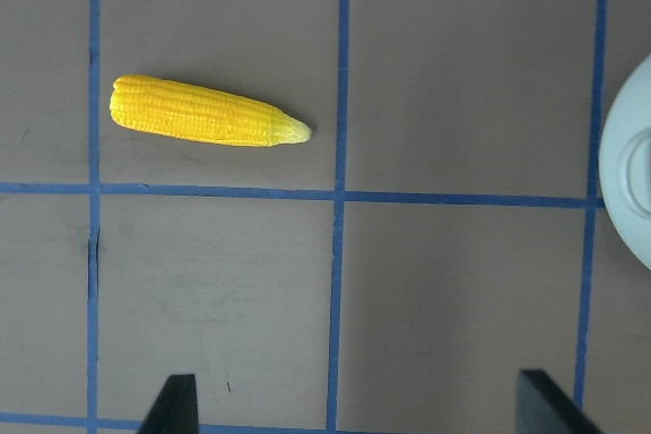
the corn overall length:
18.1 cm
the corn width across:
4.6 cm
depth of the corn:
45.9 cm
